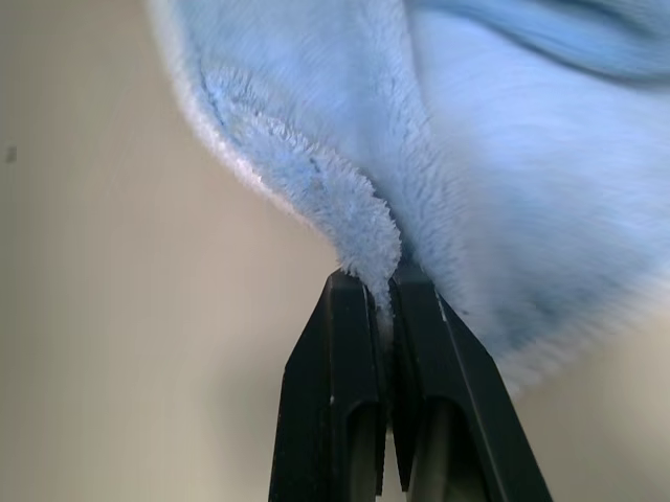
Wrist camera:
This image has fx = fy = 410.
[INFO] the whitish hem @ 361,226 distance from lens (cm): 8.6
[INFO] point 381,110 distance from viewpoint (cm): 9.6
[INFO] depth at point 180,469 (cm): 9.0
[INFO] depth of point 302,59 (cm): 10.1
